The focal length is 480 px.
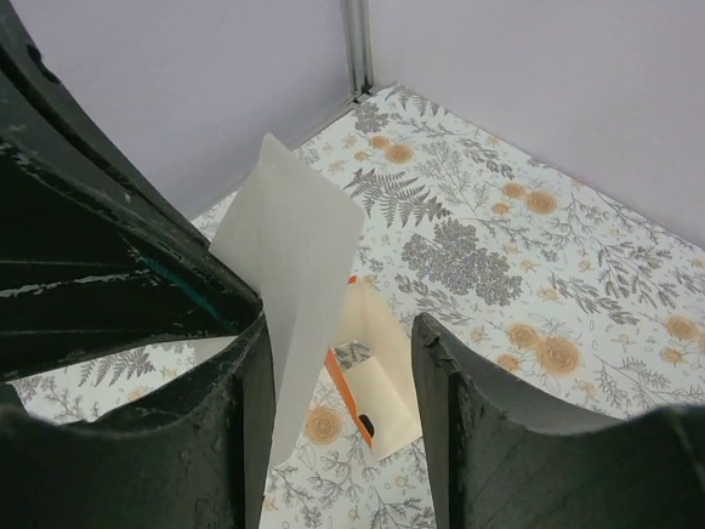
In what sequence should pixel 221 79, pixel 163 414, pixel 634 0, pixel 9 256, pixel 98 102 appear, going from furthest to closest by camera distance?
pixel 221 79 → pixel 98 102 → pixel 634 0 → pixel 9 256 → pixel 163 414

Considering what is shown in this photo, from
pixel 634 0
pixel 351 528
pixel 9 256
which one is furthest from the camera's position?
pixel 634 0

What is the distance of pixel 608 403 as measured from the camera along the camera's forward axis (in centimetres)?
48.2

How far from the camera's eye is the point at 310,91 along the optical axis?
78.4 cm

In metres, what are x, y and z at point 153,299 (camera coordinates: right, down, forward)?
(-0.050, 0.009, 0.120)

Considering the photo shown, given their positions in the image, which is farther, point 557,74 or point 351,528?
point 557,74

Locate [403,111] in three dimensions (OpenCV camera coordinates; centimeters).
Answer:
(8.3, -24.8, 76.9)

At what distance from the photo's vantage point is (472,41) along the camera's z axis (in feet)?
2.103

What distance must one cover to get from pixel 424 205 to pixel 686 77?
31.6 centimetres

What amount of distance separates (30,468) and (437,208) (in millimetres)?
634

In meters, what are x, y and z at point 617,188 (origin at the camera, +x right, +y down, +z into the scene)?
(0.347, -0.099, 0.620)

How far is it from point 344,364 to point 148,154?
38.8 cm

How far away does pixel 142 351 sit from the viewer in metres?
0.565

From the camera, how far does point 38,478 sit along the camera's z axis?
3.9 cm

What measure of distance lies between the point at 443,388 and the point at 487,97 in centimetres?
66.5

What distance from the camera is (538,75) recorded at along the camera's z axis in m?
0.601

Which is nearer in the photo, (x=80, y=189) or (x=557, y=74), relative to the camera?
(x=80, y=189)

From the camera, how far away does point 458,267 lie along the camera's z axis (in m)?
0.591

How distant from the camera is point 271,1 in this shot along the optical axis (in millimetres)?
641

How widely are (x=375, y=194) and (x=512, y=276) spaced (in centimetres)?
21.9

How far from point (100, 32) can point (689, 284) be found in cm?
72.4

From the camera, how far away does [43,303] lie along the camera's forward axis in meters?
0.109

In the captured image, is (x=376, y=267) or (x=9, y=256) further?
(x=376, y=267)
